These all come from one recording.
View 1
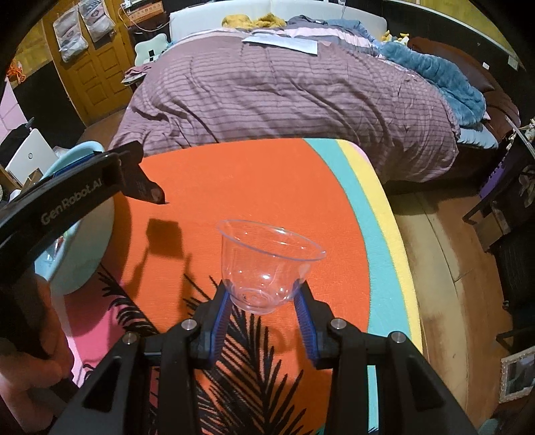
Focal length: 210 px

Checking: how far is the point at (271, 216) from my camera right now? 252 millimeters.
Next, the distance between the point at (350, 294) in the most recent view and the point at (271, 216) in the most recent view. 131 millimeters.
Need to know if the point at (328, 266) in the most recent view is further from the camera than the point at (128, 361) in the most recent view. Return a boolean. True
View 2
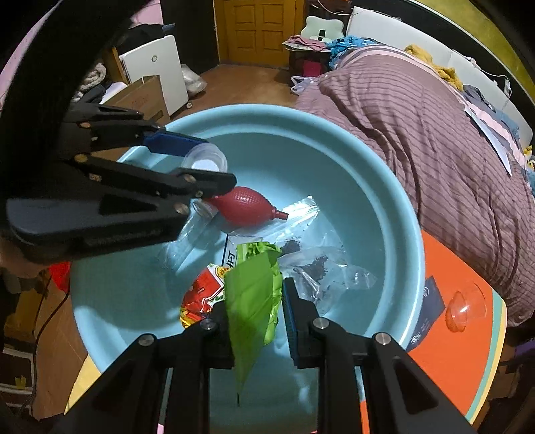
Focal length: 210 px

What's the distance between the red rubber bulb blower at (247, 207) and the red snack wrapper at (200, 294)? 92 millimeters.
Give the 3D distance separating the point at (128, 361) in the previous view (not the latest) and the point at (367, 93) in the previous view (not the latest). 688 millimeters.
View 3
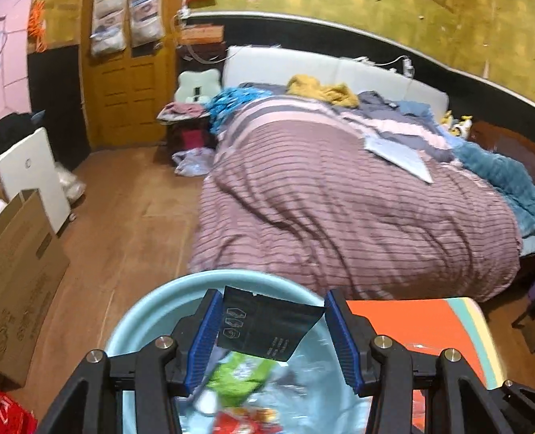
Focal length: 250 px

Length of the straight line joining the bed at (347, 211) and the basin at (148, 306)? 461 millimeters.
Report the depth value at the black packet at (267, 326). 122 millimeters.
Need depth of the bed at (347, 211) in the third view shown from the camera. 549 millimeters.
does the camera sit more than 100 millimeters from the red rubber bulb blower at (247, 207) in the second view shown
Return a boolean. True
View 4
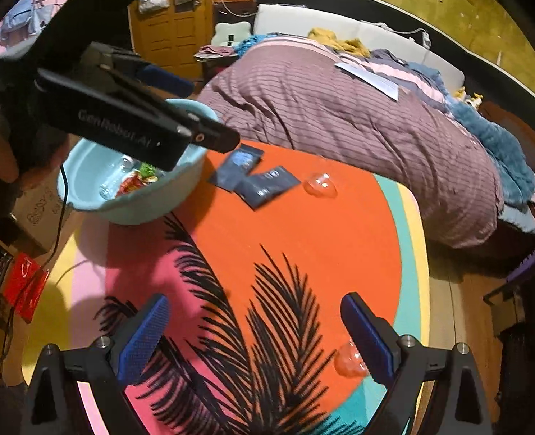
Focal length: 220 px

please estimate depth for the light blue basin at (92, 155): 296 millimeters.
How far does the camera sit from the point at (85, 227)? 279 millimeters.
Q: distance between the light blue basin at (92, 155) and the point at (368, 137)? 669 millimeters.
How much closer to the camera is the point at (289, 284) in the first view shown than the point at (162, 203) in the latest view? 166 millimeters.
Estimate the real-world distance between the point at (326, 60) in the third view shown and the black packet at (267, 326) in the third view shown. 2109 millimeters.
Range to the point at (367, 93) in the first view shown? 439 millimeters.
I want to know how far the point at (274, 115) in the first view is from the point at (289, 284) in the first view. 463 millimeters.
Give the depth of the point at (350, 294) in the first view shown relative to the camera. 204 millimeters.
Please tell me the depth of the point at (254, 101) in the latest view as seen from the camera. 567 millimeters.
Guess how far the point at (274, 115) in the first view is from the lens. 444 millimeters.
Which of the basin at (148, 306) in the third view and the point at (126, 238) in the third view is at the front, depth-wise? The basin at (148, 306) in the third view.
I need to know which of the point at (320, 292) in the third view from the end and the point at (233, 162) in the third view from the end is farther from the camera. The point at (233, 162) in the third view from the end.
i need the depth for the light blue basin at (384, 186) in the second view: 139 millimeters.
